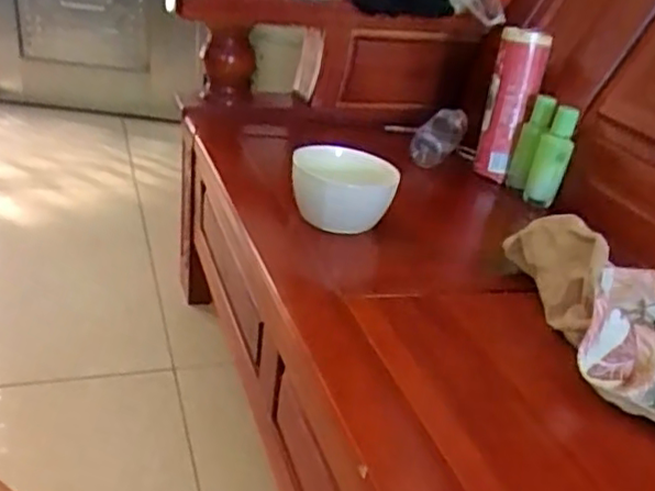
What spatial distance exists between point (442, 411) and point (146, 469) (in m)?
0.565

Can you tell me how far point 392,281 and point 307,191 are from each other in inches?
6.32

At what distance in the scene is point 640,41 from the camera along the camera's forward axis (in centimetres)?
104.8

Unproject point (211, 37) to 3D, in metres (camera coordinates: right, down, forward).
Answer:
(-0.192, -0.343, 1.156)

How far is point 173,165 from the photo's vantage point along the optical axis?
1.764 meters

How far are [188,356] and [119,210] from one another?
562mm

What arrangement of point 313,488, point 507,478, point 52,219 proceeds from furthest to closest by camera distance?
point 52,219
point 313,488
point 507,478

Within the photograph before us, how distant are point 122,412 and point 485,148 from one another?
0.738m

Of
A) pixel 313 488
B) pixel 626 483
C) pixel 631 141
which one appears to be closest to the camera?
pixel 626 483

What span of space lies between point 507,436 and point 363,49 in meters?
0.851

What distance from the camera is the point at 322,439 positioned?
25.85 inches

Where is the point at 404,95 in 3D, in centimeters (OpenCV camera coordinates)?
(14.1, -27.4, 126.9)

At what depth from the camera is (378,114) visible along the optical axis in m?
1.304

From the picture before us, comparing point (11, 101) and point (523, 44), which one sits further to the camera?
point (11, 101)

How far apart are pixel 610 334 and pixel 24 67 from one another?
1.869 metres

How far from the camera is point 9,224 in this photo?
1.578 m

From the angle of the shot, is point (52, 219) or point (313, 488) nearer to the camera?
point (313, 488)

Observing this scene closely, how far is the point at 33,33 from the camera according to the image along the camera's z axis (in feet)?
6.358

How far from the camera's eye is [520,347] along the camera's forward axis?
72.3 centimetres

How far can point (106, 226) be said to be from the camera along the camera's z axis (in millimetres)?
1550

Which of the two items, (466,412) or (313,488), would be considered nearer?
(466,412)

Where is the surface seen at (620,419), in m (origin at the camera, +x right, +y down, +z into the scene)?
(0.272, 0.162, 0.632)

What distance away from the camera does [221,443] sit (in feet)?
3.323
